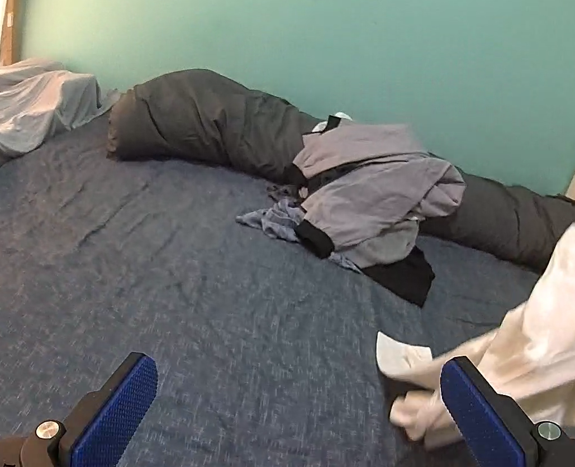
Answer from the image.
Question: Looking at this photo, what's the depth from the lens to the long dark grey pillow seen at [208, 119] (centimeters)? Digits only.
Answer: 86.7

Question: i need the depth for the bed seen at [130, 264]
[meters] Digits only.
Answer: 0.551

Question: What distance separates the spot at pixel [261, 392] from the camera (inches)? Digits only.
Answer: 16.5

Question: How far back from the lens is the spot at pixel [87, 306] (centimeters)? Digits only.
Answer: 44.6

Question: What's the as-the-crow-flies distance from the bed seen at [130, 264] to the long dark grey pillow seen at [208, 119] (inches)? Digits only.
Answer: 18.9

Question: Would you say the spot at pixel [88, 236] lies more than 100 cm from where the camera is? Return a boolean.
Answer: False

